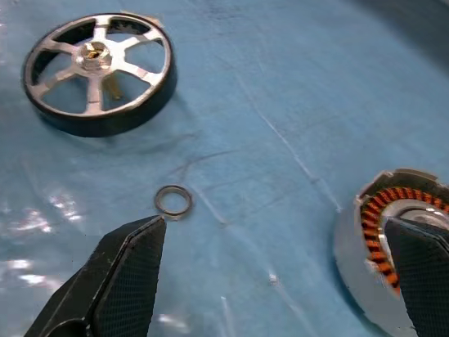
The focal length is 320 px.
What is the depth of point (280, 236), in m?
0.17
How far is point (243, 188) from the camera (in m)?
0.19
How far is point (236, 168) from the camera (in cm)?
19.5
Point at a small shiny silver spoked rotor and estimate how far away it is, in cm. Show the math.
Position in the image: (96, 56)
Edges: (25, 92), (173, 58)
Apparent size = √((173 - 25)² + (92 - 58)²) = 152 px
Real size ≈ 8.1 cm
Distance = focal length · real size / apparent size = 320 · 8.1 / 152 = 17.1 cm
